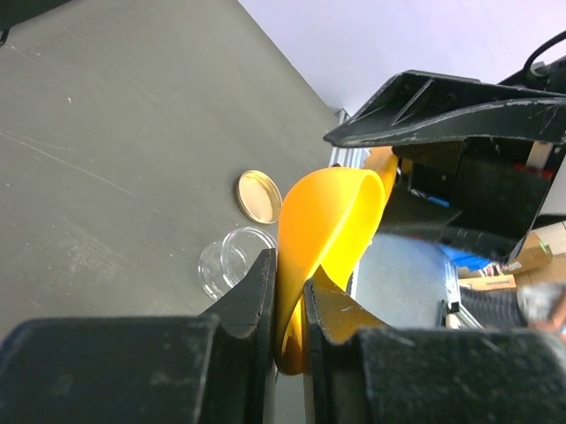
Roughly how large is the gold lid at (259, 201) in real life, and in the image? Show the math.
Physical span ~ 8.1 cm
Opposite edges: (259, 171), (259, 222)
Span in pixels = 222 - 171 = 51 px
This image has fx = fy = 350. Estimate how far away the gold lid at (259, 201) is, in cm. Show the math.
Depth = focal length * physical span / span in pixels = 350 * 8.1 / 51 = 55.6 cm
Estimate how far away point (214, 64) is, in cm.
57.0
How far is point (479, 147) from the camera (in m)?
0.21
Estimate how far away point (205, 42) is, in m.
0.57
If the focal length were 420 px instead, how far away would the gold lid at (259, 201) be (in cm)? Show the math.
Depth = focal length * physical span / span in pixels = 420 * 8.1 / 51 = 66.7 cm
